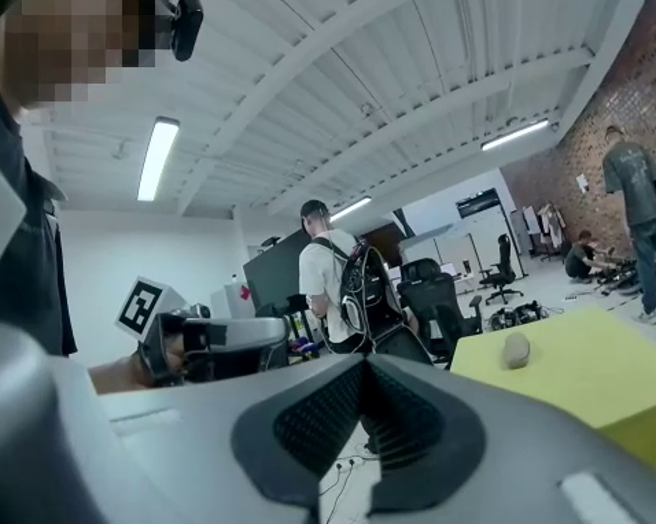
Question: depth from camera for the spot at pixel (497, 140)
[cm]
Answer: Around 207.9 cm.

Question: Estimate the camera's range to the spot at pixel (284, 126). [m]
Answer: About 2.041 m from the camera.

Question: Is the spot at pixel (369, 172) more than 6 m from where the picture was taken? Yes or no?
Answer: No.

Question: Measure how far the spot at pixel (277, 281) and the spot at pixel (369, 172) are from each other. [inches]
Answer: roughly 101.0 in

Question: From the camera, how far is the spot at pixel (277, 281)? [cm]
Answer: It's about 216.2 cm away.

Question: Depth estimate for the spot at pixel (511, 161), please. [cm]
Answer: About 273.8 cm.

